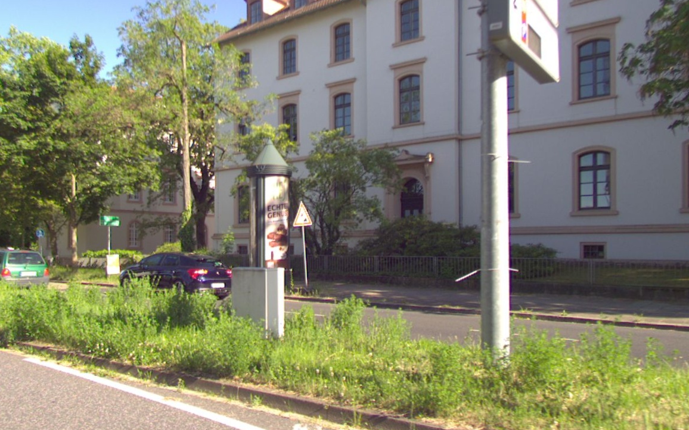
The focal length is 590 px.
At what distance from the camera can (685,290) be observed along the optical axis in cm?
1727

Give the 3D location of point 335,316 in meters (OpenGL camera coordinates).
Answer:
(-0.14, -1.36, -8.17)

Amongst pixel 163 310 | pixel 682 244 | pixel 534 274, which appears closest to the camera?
pixel 163 310

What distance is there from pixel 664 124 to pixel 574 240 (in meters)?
4.91

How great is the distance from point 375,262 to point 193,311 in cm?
1546

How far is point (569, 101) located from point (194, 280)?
53.8 feet

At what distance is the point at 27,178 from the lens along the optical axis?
95.0ft

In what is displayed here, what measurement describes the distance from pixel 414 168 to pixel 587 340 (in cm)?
2265

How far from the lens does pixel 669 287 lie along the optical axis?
1766 centimetres

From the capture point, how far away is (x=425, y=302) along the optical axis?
58.8 ft

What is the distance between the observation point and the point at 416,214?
28.5m

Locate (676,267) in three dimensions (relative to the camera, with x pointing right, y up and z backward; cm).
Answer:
(1121, -180, -2247)

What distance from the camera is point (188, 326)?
26.4 ft

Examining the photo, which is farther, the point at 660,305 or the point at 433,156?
the point at 433,156

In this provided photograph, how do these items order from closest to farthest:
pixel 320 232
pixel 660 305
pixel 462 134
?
pixel 660 305
pixel 462 134
pixel 320 232

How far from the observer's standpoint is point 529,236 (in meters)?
25.3

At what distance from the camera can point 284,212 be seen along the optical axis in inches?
841

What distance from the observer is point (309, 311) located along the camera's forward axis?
844 centimetres

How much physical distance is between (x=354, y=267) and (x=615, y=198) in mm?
13079

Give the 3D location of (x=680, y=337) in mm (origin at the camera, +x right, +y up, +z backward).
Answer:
(6125, -2231, -12067)

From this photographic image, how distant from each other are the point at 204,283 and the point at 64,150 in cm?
1511

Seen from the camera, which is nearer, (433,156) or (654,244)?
(654,244)

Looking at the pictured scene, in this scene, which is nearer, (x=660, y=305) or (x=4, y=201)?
(x=660, y=305)
